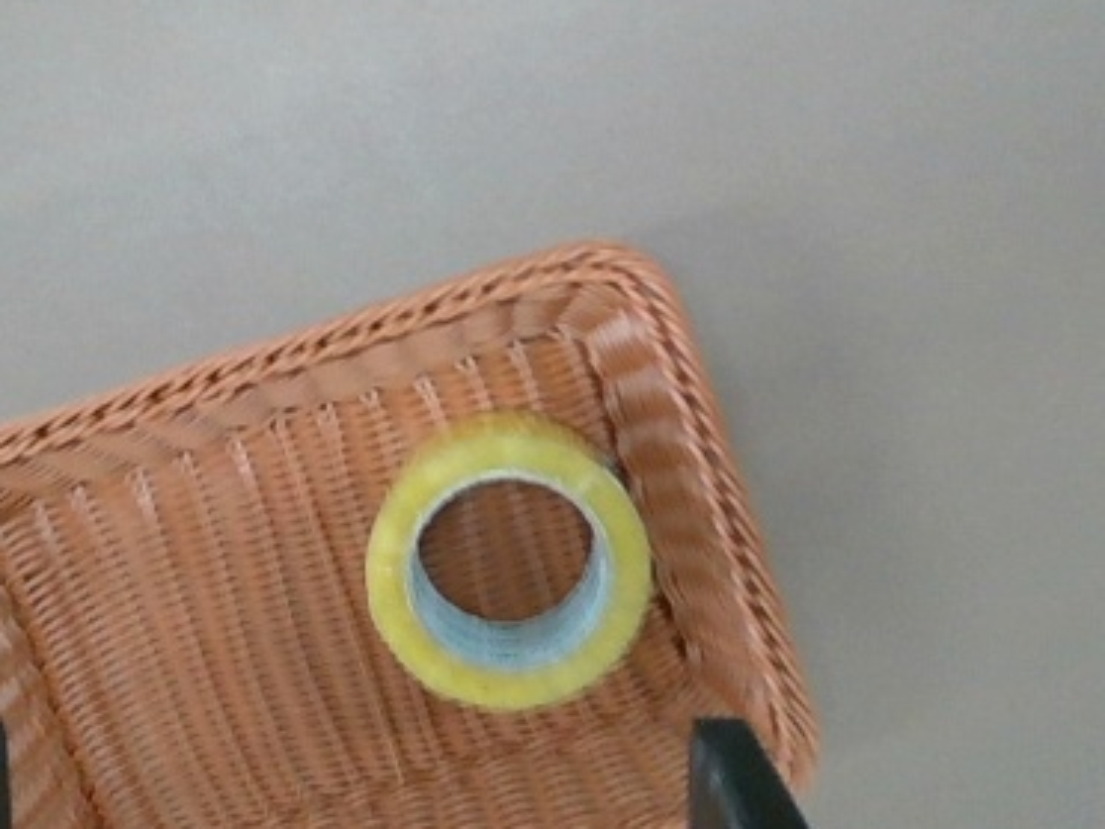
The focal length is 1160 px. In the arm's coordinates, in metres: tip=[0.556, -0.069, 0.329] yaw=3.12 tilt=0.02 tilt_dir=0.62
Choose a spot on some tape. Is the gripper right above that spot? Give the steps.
Tape: pixel (479, 661)
Spot straight below the gripper: (417, 377)
Offset right in the picture ≈ 0.024 m
Offset up in the picture ≈ -0.106 m
Picture right, in the arm's axes = (cos(yaw), sin(yaw)) = (cos(3.12), sin(3.12)) = (-1.000, 0.022)
Picture up, in the arm's axes = (-sin(yaw), cos(yaw)) = (-0.022, -1.000)
Move = offset right × picture right + offset up × picture up = 0.024 × (-1.000, 0.022) + (-0.106) × (-0.022, -1.000) = (-0.022, 0.107) m
Target = tip + move = (0.556, -0.069) + (-0.022, 0.107) = (0.534, 0.038) m
Distance to move = √((-0.022)² + 0.107²) = 0.109 m
Lined up (within 0.02 m)? 0.109 ≥ 0.02, so no
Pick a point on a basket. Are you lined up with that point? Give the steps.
Basket: pixel (123, 577)
Spot straight below the gripper: (417, 377)
Offset right in the picture ≈ -0.130 m
Offset up in the picture ≈ -0.086 m
Picture right, in the arm's axes = (cos(yaw), sin(yaw)) = (cos(3.12), sin(3.12)) = (-1.000, 0.022)
Picture up, in the arm's axes = (-sin(yaw), cos(yaw)) = (-0.022, -1.000)
Move = offset right × picture right + offset up × picture up = -0.130 × (-1.000, 0.022) + (-0.086) × (-0.022, -1.000) = (0.132, 0.083) m
Target = tip + move = (0.556, -0.069) + (0.132, 0.083) = (0.688, 0.014) m
Distance to move = √(0.132² + 0.083²) = 0.156 m
Lined up (within 0.02 m)? 0.156 ≥ 0.02, so no
